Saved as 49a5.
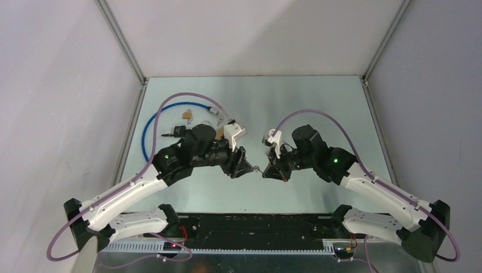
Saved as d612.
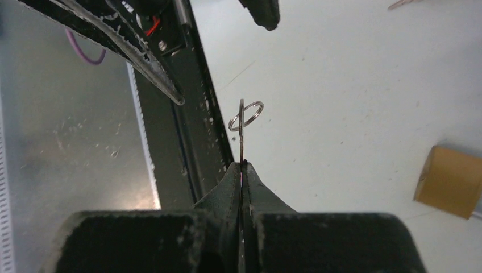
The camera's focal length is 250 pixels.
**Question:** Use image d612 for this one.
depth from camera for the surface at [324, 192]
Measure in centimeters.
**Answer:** 31.2

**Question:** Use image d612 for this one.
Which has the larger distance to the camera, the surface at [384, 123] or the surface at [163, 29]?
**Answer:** surface at [163, 29]

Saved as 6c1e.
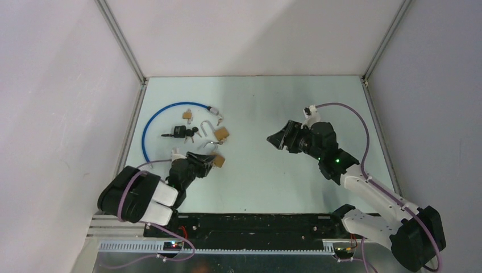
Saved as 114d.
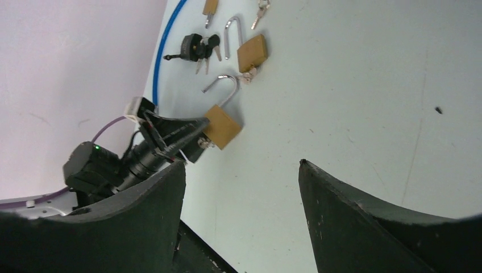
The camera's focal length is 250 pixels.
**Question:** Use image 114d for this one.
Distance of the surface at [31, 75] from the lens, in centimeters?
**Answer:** 58.0

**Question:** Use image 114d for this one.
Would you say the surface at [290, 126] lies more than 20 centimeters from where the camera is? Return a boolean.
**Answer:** True

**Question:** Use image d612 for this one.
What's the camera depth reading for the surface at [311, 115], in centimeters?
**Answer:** 32.9

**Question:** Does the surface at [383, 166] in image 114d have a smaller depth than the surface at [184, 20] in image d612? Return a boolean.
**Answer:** True

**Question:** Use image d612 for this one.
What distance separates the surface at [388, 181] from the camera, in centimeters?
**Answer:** 29.2

